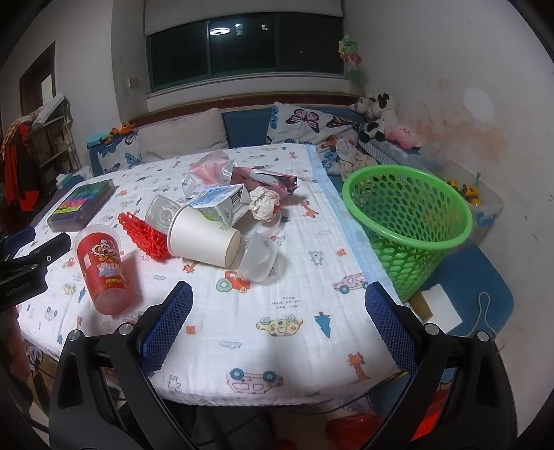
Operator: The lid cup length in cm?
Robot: Measured along its longest side, the lid cup is about 5.5 centimetres.
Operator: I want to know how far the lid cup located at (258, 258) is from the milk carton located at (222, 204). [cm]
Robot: The distance separating the lid cup and the milk carton is roughly 9.8 centimetres.
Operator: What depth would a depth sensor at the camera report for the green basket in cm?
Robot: As far as I can tell, the green basket is 48.0 centimetres from the camera.
